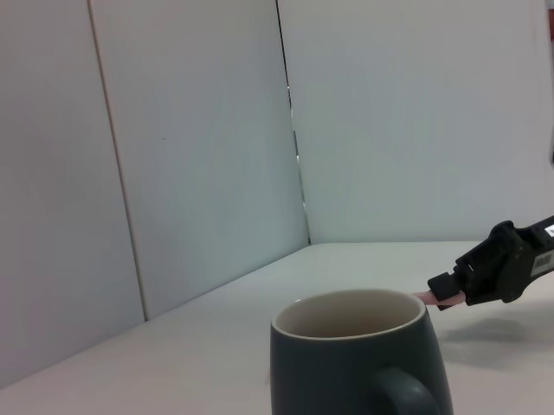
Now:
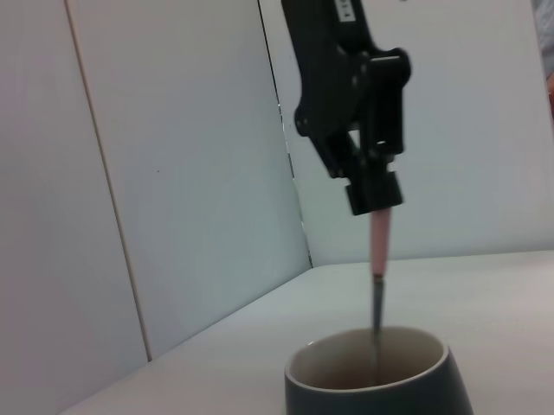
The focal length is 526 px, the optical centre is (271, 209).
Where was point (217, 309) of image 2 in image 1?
[214, 277]
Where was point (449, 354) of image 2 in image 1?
[425, 313]
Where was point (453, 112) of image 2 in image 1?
[458, 99]
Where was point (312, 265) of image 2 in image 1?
[310, 243]
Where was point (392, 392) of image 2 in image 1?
[368, 341]
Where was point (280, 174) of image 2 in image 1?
[285, 151]
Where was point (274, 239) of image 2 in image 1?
[274, 215]
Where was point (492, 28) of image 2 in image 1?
[503, 16]
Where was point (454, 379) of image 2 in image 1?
[428, 335]
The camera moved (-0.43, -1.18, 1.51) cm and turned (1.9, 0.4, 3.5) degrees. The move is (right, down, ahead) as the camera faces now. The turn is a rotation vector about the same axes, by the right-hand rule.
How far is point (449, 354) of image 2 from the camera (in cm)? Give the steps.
In image 1: (425, 313)
Lens distortion: small
Corrected for the turn = (425, 313) rotated by (-1.9, -0.4, -3.5) degrees = (429, 321)
Parallax in y = 321 − 354 = -33 px
Pixels from centre = 321 − 209 = 112 px
Depth = (focal length × move down − pixels from centre × move ahead) / parallax = (526 × (-1.18) − 112 × 1.51) / (-33) = (-620.68 − 169.12) / (-33) = -789.8 / (-33) = 23.9 cm
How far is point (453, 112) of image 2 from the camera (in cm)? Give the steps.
In image 1: (458, 99)
Lens distortion: small
Corrected for the turn = (458, 99) rotated by (-1.9, -0.4, -3.5) degrees = (446, 106)
Parallax in x = 446 − 453 = -7 px, too small to triangulate
Estimated depth ≈ 75.6 cm
